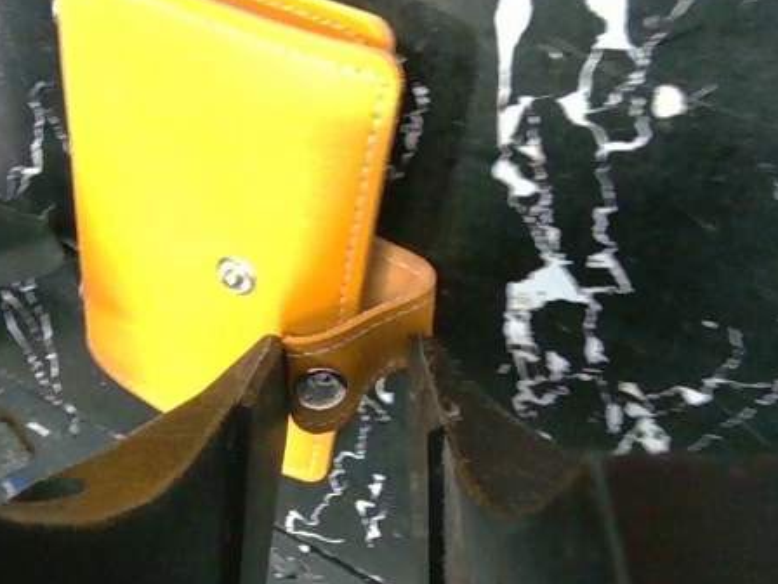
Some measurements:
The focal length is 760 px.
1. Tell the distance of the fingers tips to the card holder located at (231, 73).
It measures 5.7cm.
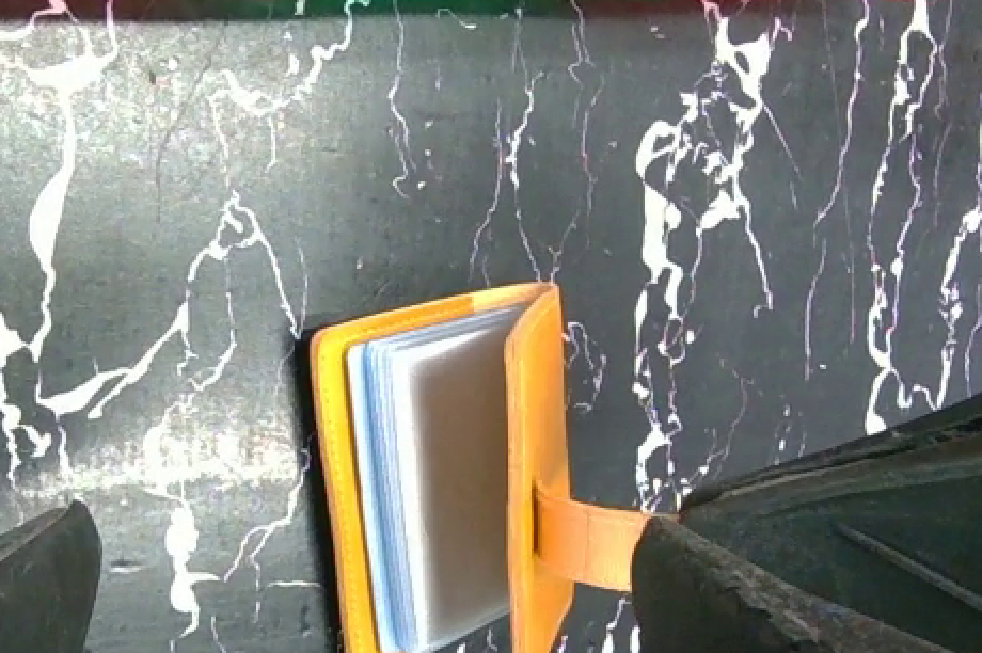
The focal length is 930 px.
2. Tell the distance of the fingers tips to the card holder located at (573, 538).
It measures 12.6cm.
